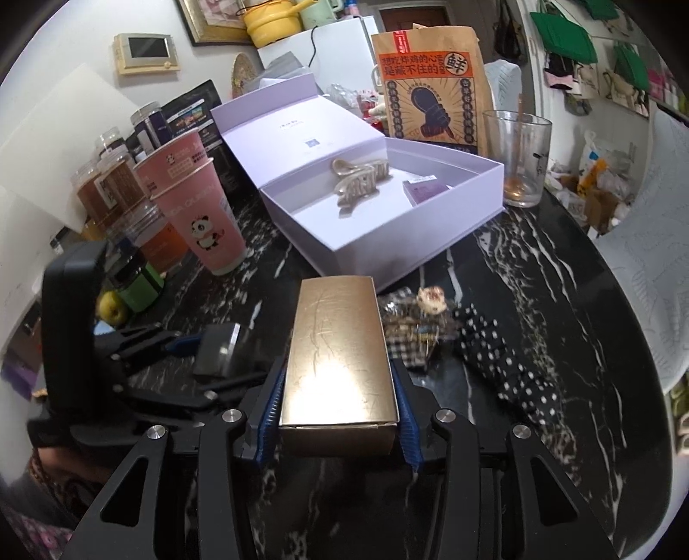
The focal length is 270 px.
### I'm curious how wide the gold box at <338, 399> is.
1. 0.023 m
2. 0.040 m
2.

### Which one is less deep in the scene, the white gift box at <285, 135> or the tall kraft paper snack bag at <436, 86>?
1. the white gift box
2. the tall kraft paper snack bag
2.

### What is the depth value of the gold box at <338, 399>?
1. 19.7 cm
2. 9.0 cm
2.

